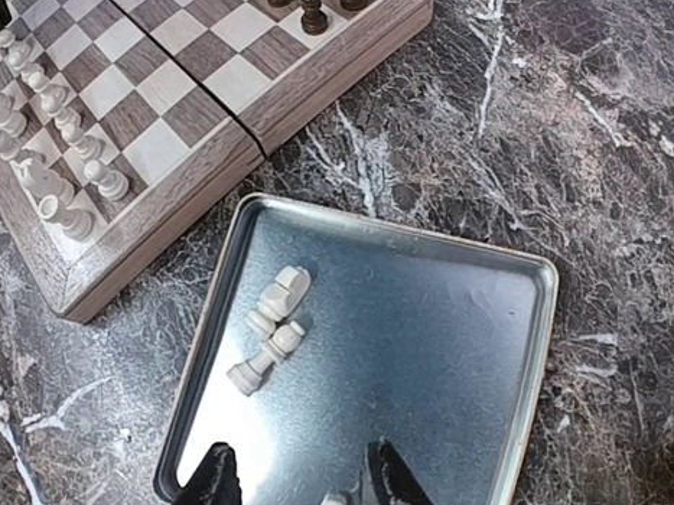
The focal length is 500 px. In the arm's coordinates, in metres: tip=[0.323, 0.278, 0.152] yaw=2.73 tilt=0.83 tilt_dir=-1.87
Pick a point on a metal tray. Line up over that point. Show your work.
Metal tray: at (422, 349)
Spot straight below the gripper: (338, 426)
Offset right in the picture ≈ 0.042 m
Offset up in the picture ≈ 0.036 m
Picture right, in the arm's axes = (cos(yaw), sin(yaw)) = (cos(2.73), sin(2.73)) = (-0.916, 0.400)
Picture up, in the arm's axes = (-sin(yaw), cos(yaw)) = (-0.400, -0.916)
Move = offset right × picture right + offset up × picture up = 0.042 × (-0.916, 0.400) + 0.036 × (-0.400, -0.916) = (-0.053, -0.016) m
Target = tip + move = (0.323, 0.278) + (-0.053, -0.016) = (0.270, 0.262) m
Length of the move = √((-0.053)² + (-0.016)²) = 0.055 m
Lined up already (within 0.02 m)? 0.055 ≥ 0.02, so no
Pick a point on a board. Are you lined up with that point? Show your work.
Board: at (191, 75)
Spot straight below the gripper: (338, 426)
Offset right in the picture ≈ -0.079 m
Offset up in the picture ≈ 0.190 m
Picture right, in the arm's axes = (cos(yaw), sin(yaw)) = (cos(2.73), sin(2.73)) = (-0.916, 0.400)
Picture up, in the arm's axes = (-sin(yaw), cos(yaw)) = (-0.400, -0.916)
Move = offset right × picture right + offset up × picture up = -0.079 × (-0.916, 0.400) + 0.190 × (-0.400, -0.916) = (-0.004, -0.206) m
Target = tip + move = (0.323, 0.278) + (-0.004, -0.206) = (0.319, 0.072) m
Length of the move = √((-0.004)² + (-0.206)²) = 0.206 m
Lined up (within 0.02 m)? 0.206 ≥ 0.02, so no
